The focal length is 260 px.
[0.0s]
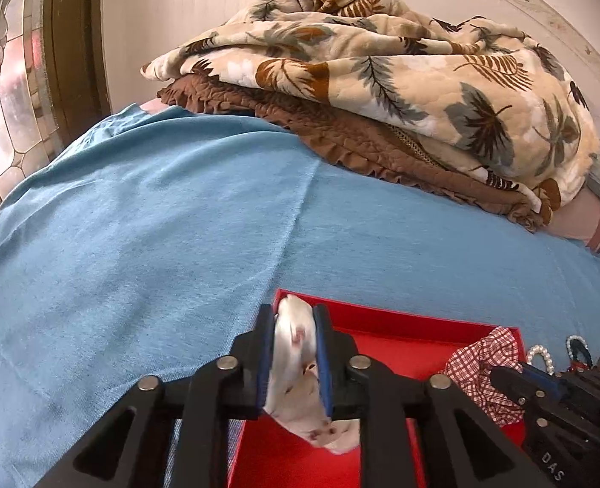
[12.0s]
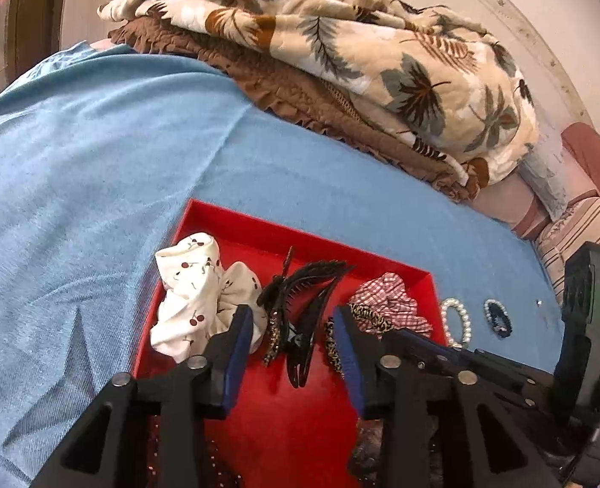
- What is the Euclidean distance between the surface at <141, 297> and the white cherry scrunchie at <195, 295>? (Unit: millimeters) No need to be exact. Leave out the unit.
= 75
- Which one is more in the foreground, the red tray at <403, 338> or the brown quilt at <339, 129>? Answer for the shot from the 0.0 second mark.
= red tray
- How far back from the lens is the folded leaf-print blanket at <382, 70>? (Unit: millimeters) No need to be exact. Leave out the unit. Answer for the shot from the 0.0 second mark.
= 305
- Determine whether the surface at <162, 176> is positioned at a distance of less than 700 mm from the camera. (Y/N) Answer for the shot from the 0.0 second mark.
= Y
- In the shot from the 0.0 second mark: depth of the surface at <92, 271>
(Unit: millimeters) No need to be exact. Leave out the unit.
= 194
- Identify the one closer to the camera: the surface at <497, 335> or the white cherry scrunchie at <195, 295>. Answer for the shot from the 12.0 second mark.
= white cherry scrunchie at <195, 295>
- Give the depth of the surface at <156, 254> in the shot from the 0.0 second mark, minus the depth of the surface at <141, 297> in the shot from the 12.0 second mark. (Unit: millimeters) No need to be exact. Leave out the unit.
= 69
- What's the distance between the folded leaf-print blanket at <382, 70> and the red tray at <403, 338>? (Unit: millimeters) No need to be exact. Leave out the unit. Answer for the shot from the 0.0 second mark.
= 349
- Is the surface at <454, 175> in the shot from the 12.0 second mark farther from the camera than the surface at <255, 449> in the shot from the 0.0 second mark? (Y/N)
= Y
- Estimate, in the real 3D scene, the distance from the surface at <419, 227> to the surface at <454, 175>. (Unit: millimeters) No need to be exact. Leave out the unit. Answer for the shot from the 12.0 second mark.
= 212
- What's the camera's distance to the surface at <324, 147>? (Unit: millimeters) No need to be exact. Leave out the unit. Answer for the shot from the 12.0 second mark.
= 376
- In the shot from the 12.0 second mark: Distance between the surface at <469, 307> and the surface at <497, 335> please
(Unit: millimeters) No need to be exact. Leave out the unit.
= 83
